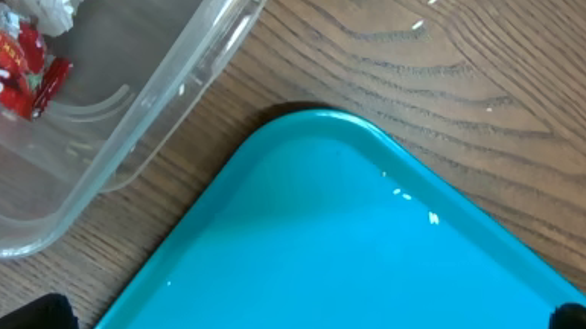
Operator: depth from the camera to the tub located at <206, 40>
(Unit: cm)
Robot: roughly 13.5 cm
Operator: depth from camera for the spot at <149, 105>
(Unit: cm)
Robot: roughly 13.8 cm
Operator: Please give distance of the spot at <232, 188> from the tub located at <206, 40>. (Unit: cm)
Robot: roughly 12.1 cm
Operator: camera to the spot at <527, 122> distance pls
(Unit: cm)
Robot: roughly 25.9 cm
